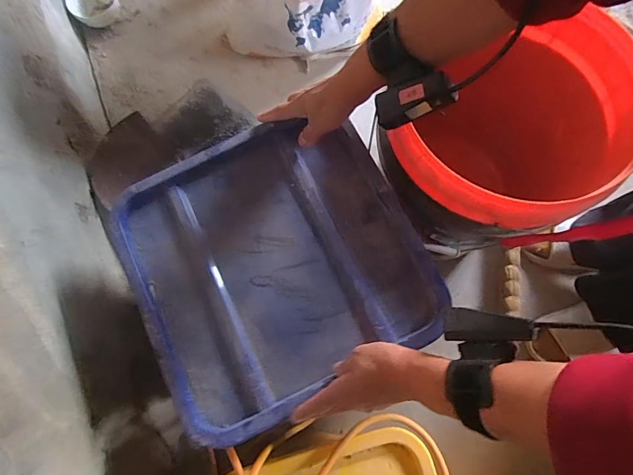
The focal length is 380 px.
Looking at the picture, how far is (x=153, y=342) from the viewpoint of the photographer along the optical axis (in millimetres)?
444

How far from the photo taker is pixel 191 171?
49.9cm

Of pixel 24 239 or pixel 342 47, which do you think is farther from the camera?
pixel 342 47

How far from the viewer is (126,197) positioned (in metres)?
0.489

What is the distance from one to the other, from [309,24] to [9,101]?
1.832 ft

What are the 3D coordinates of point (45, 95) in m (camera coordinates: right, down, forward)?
(-0.470, -0.246, 0.667)

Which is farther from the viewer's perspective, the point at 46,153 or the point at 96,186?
the point at 96,186

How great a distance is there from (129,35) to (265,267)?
2.860 ft

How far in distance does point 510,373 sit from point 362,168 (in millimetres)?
307

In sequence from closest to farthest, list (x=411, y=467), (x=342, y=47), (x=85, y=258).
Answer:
(x=411, y=467) < (x=85, y=258) < (x=342, y=47)

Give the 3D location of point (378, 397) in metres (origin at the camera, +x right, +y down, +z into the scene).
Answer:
(0.059, 0.153, 0.368)

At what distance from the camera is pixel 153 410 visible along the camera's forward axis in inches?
24.50

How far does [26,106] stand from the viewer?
1.958 feet

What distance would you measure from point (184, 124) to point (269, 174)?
0.516 m

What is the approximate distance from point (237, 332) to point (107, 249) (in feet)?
1.107

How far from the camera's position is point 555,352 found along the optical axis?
76.9 centimetres

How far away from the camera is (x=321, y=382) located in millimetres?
431

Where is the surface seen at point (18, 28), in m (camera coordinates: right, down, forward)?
(-0.522, -0.366, 0.674)

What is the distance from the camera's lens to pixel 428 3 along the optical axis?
12.31 inches

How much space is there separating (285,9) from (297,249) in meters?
0.557

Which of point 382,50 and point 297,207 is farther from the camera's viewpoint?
point 297,207

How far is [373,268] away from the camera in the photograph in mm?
470

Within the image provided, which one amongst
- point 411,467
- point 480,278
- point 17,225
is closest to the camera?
point 411,467
